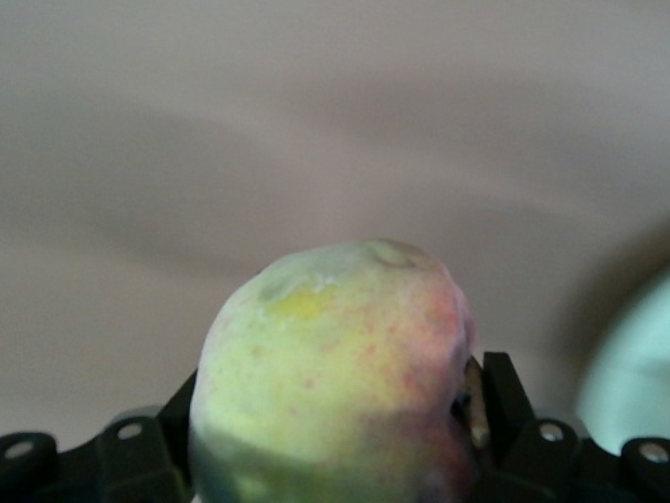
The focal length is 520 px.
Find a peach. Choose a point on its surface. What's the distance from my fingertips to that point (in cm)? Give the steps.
Where the fingertips would meet: pixel (364, 371), depth ≈ 16.4 cm
Peach: pixel (333, 358), depth ≈ 10.6 cm
Ahead = object depth - fingertip depth = 10.6 - 16.4 = -5.8 cm
Right of the fingertips ≈ -0.2 cm
Down from the fingertips ≈ -2.4 cm
Total distance = √(ahead² + right² + down²) = √((-5.8)² + (-0.2)² + (-2.4)²) = 6.3 cm
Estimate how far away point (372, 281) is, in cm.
11.9
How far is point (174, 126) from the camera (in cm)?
24.9
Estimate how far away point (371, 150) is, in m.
0.258
